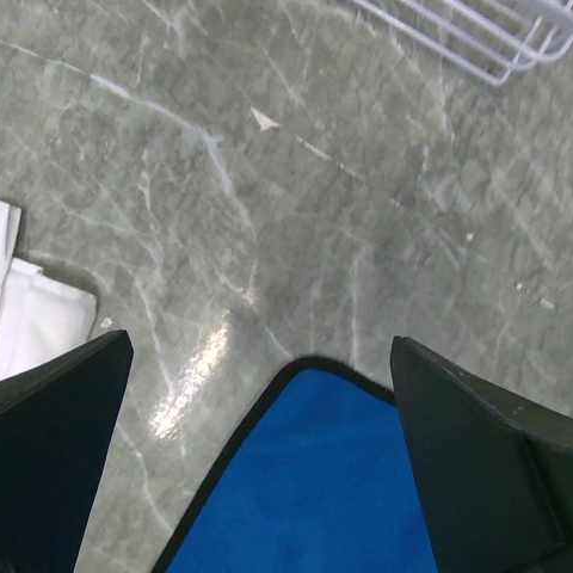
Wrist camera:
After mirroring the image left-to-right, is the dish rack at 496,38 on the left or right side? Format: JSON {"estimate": "left"}
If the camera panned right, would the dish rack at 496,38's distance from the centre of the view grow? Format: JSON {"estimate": "no"}
